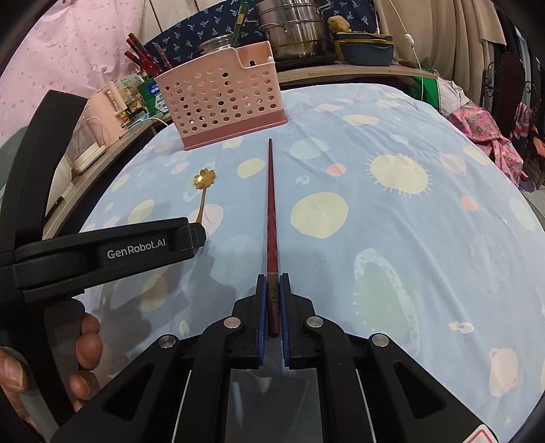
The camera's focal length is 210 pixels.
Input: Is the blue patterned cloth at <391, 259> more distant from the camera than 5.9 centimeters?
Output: yes
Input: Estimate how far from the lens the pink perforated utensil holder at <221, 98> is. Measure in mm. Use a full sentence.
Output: In camera coordinates, the pink perforated utensil holder at <221, 98> has a depth of 266 millimeters.
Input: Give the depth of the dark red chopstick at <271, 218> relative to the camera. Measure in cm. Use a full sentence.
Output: The dark red chopstick at <271, 218> is at a depth of 16.2 centimeters.
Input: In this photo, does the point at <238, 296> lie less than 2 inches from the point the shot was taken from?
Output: no
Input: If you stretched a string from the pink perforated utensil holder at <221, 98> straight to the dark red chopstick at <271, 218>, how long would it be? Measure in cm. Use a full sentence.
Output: As the crow flies, the pink perforated utensil holder at <221, 98> to the dark red chopstick at <271, 218> is 22.8 centimeters.
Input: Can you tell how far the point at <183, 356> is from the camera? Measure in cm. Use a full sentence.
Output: The point at <183, 356> lies at roughly 6.1 centimeters from the camera.
